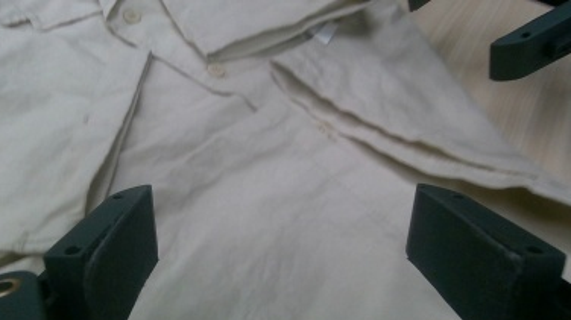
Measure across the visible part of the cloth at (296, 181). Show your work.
Physical span ≈ 24.9 cm
Edges: (38, 181), (555, 181)
Apparent span = 555 - 38 = 517 px
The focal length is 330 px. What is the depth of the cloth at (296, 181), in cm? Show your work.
Depth = focal length * physical span / apparent span = 330 * 24.9 / 517 = 15.9 cm
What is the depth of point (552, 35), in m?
0.138
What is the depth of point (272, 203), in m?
0.148
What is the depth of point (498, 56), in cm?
14.6
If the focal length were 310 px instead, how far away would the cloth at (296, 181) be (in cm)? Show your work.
Depth = focal length * physical span / apparent span = 310 * 24.9 / 517 = 14.9 cm
